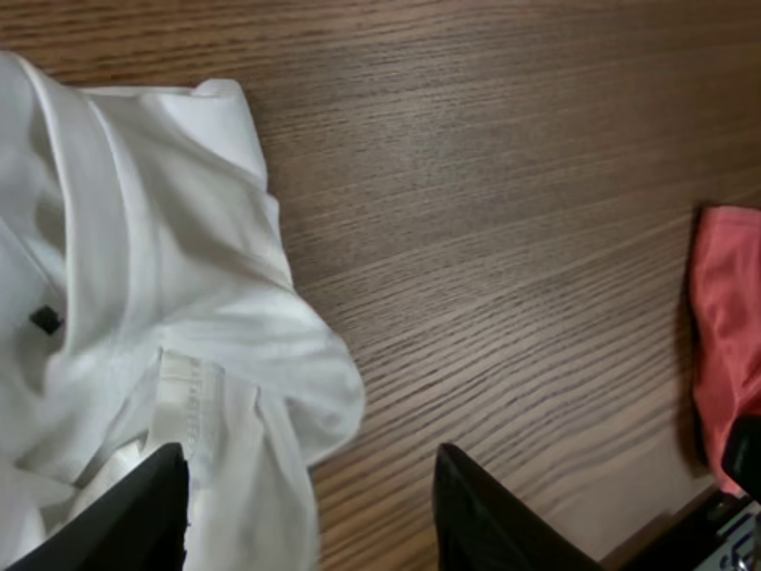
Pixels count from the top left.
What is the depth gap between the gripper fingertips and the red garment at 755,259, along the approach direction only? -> 24.7 cm.
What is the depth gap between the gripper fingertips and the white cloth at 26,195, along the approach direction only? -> 5.0 cm.
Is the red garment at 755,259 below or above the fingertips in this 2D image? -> Above.
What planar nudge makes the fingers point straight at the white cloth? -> Left 6.9 cm / up 3.7 cm.
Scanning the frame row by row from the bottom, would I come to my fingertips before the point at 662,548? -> No.
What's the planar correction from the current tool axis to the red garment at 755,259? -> Right 29.8 cm / down 6.3 cm.
